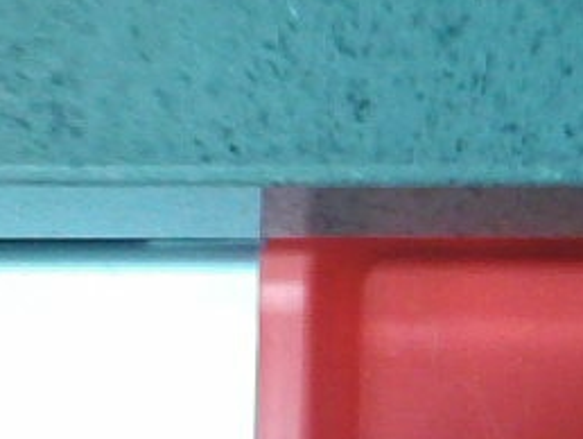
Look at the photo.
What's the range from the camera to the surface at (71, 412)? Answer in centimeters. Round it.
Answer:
Close to 29 centimeters.
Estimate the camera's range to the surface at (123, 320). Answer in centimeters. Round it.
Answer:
Estimated at 30 centimeters.
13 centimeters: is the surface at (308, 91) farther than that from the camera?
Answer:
Yes
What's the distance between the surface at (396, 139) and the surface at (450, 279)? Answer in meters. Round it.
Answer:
Estimated: 0.09 meters.
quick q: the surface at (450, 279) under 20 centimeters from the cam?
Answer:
No
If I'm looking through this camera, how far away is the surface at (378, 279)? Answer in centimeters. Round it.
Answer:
The depth is 29 centimeters.
